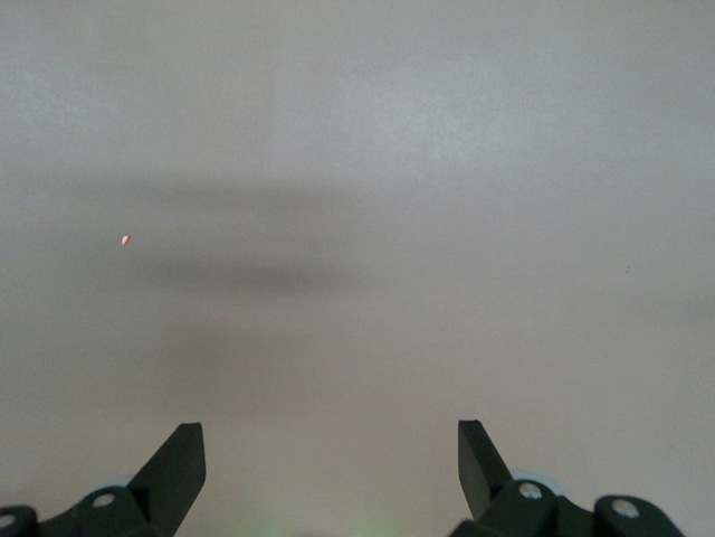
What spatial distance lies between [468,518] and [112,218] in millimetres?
665

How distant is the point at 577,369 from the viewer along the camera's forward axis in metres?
0.594

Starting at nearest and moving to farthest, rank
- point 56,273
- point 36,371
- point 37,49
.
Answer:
point 37,49 → point 56,273 → point 36,371

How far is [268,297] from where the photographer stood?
1.856ft

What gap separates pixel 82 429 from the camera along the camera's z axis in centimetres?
61.7

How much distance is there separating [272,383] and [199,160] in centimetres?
30.7

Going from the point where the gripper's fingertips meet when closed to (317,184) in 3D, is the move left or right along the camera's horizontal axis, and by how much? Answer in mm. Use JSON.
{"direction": "left", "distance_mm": 41}

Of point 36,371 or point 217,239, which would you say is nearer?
point 217,239

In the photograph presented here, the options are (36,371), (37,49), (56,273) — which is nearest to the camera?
(37,49)

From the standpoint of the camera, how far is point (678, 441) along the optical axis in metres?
0.624

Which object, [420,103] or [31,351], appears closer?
[420,103]

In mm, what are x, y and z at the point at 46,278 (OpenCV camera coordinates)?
(-410, 10, 559)

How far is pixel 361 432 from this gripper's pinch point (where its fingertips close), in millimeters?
487

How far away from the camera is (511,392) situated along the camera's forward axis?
23.72 inches

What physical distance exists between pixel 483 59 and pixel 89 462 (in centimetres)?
76.6

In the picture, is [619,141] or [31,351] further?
[31,351]

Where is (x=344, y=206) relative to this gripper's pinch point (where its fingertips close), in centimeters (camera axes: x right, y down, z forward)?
(-0.9, -13.9, 37.2)

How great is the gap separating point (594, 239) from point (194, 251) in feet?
1.672

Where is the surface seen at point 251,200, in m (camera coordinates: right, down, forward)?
(-0.134, -0.086, 0.534)

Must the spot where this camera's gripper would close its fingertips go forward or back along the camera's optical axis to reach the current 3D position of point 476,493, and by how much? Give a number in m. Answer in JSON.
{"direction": "back", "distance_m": 0.037}

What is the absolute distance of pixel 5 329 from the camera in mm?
578

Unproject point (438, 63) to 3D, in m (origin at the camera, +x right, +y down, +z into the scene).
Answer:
(0.090, -0.238, 0.494)

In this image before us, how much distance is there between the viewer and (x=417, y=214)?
0.538 metres

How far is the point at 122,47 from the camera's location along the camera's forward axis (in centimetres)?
48.9

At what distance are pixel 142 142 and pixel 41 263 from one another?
0.212 metres

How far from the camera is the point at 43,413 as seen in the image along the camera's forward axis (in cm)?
61.1

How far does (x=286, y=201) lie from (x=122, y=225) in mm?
211
